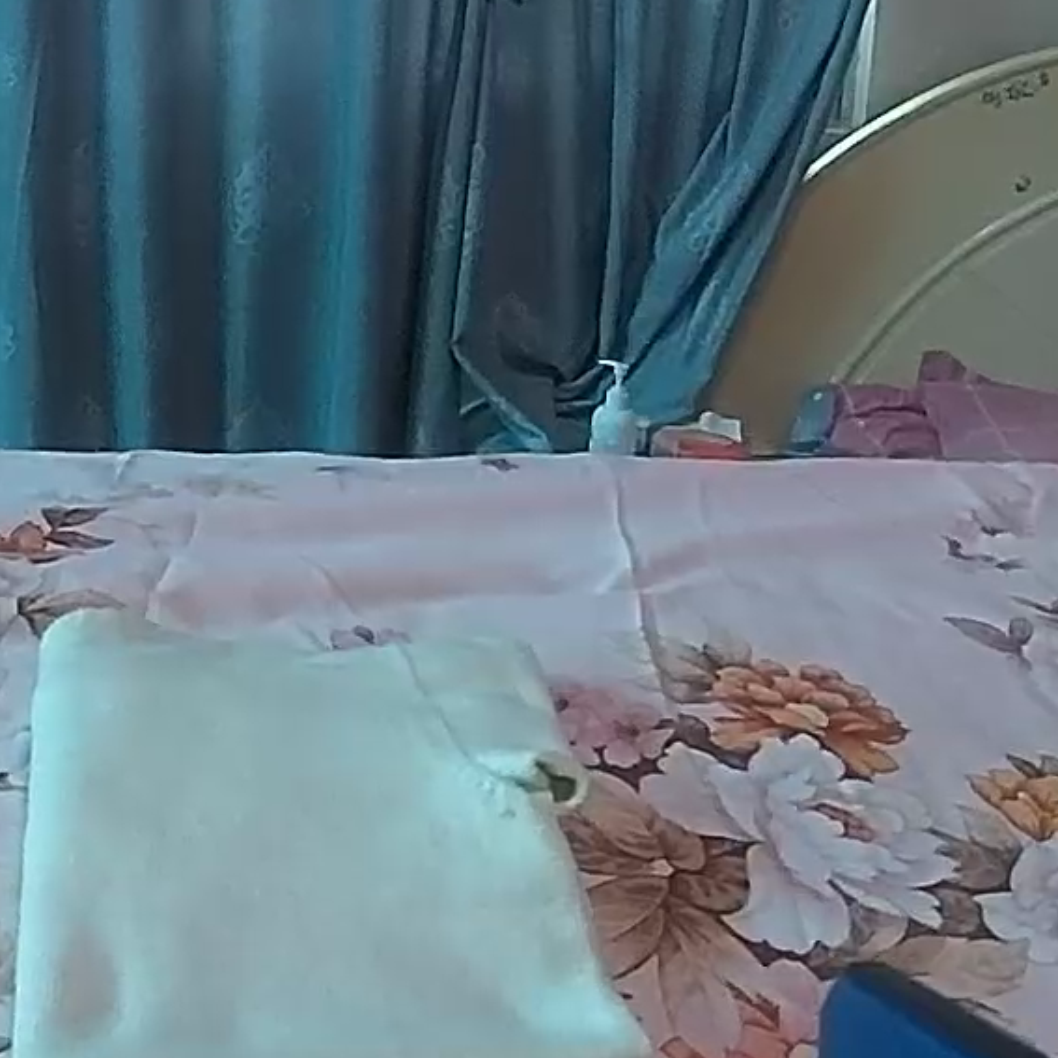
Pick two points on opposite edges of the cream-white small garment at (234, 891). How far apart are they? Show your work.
Real span ≈ 18.4 cm
Endpoints: (20, 880), (588, 911)
Apparent span = √((588 - 20)² + (911 - 880)²) = 569 px
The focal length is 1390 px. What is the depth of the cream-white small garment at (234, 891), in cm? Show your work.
Distance = focal length · real span / apparent span = 1390 · 18.4 / 569 = 44.9 cm
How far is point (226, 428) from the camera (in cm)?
195.4
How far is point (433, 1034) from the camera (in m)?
0.396
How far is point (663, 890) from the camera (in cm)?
48.7
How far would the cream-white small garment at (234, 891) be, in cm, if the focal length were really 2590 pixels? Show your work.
Distance = focal length · real span / apparent span = 2590 · 18.4 / 569 = 83.8 cm
